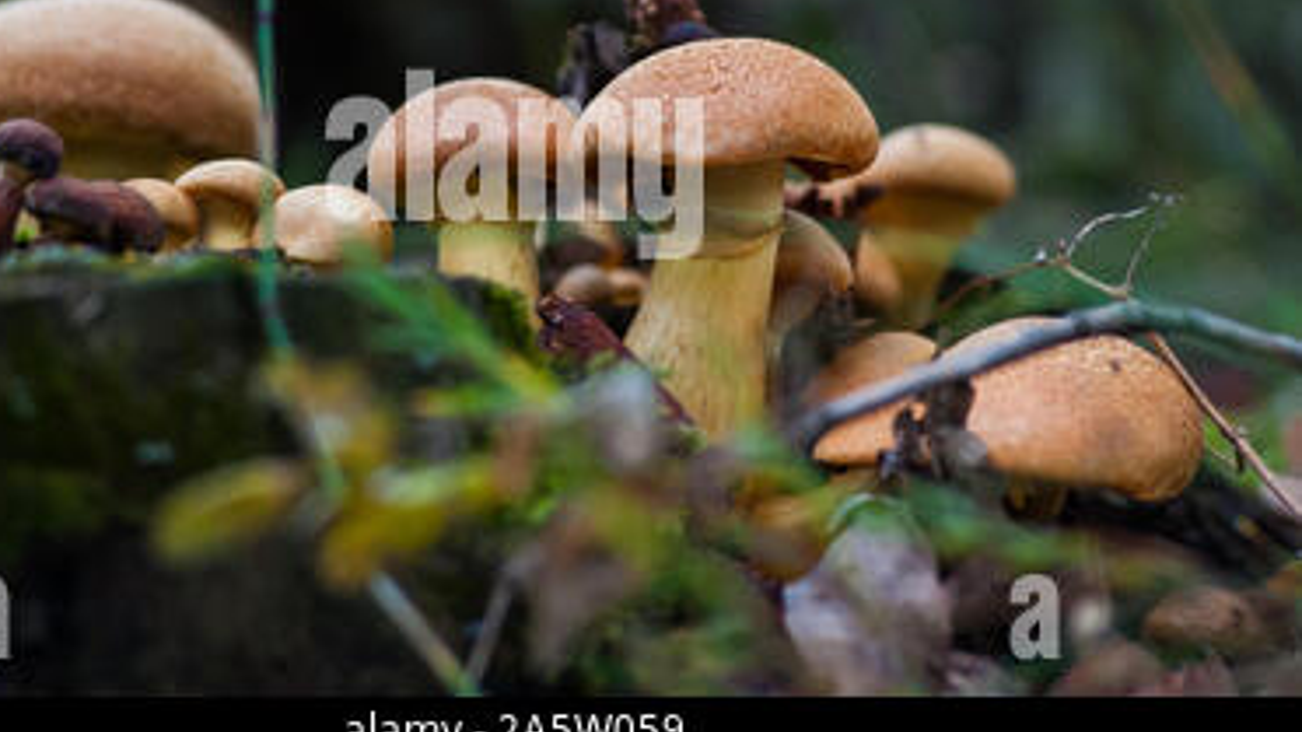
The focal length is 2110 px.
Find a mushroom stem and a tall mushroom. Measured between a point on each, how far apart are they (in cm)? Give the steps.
Mushroom stem: at (719, 302), depth ≈ 51.0 cm
Tall mushroom: at (736, 201), depth ≈ 49.7 cm
Offset in the image plane ≈ 2.5 cm
Depth offset = 51.0 - 49.7 = 1.3 cm
Distance = √(offset in the image plane² + depth offset²) = √(2.5² + 1.3²) = 2.8 cm
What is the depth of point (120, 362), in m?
0.417
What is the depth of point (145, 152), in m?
0.566
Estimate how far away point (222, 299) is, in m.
0.420
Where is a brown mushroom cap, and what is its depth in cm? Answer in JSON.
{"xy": [96, 82], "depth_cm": 53.8}
